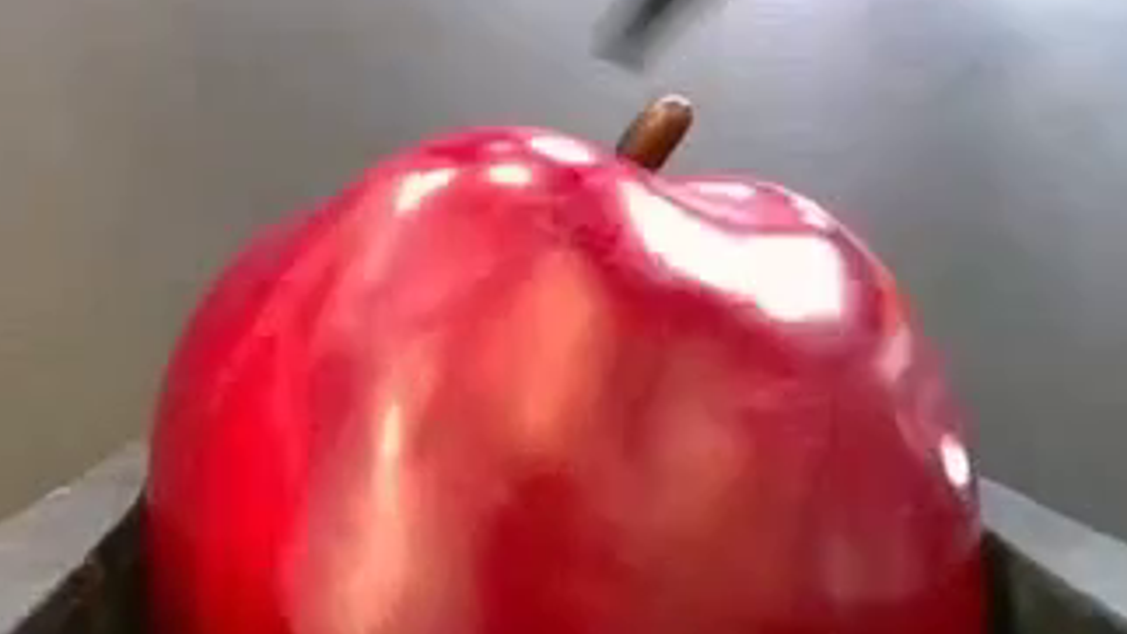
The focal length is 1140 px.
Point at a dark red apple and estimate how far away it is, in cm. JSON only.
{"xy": [568, 537], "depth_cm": 7.2}
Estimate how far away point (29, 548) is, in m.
0.08
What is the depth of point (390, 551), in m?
0.07
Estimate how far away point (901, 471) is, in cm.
7.8
